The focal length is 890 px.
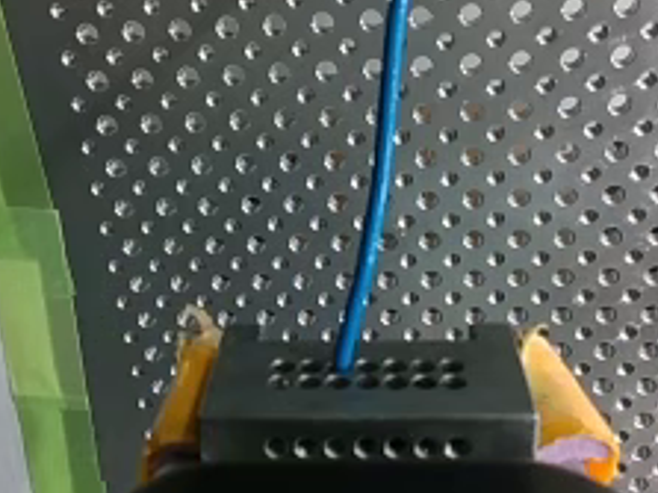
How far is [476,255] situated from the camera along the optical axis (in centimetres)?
40.2

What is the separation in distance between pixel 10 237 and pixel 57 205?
3.2cm

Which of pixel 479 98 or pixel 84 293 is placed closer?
pixel 479 98

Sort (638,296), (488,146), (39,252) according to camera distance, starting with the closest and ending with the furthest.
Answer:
(488,146) < (638,296) < (39,252)

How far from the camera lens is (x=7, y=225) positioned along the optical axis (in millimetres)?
424

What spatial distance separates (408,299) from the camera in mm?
421

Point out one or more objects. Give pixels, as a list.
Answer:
- blue cable (382, 134)
- black connector (367, 405)

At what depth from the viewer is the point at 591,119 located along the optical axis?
1.208 ft

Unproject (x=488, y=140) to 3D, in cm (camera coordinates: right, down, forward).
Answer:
(6.8, -4.5, 37.7)

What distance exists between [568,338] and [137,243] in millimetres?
209

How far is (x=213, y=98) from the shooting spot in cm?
38.6

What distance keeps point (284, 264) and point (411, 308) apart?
0.064 m

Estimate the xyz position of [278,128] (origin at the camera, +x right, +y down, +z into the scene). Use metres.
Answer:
(-0.022, -0.051, 0.386)

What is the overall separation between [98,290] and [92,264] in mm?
15

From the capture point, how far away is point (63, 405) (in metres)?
0.470

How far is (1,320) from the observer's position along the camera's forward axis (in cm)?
45.0

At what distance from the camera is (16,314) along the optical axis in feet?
1.468
